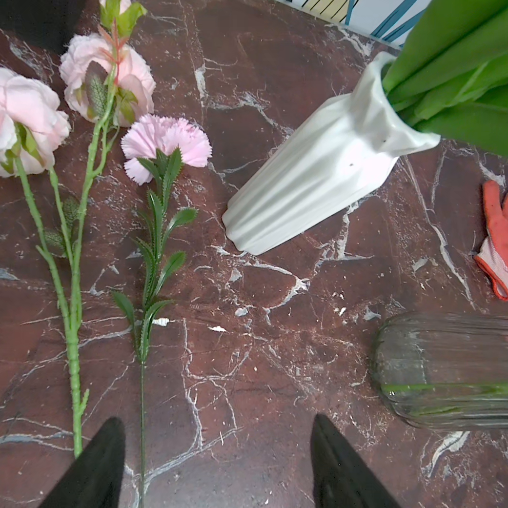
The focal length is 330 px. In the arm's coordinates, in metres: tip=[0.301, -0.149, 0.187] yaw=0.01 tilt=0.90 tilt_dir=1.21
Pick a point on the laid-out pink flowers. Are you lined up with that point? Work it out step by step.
Laid-out pink flowers: at (4, 119)
Where the gripper would land, going straight down: (118, 394)
Gap right in the picture ~ -0.097 m
Gap up in the picture ~ 0.162 m
Picture right, in the arm's axes = (cos(yaw), sin(yaw)) = (cos(0.01), sin(0.01)) = (1.000, 0.010)
Picture up, in the arm's axes = (-sin(yaw), cos(yaw)) = (-0.010, 1.000)
Move = gap right * picture right + gap up * picture up = -0.097 * (1.000, 0.010) + 0.162 * (-0.010, 1.000) = (-0.099, 0.161) m
Goal = tip + move = (0.301, -0.149) + (-0.099, 0.161) = (0.202, 0.012) m
Distance to move = sqrt((-0.099)**2 + 0.161**2) = 0.189 m
Lined up (within 0.02 m)? 0.189 >= 0.02, so no
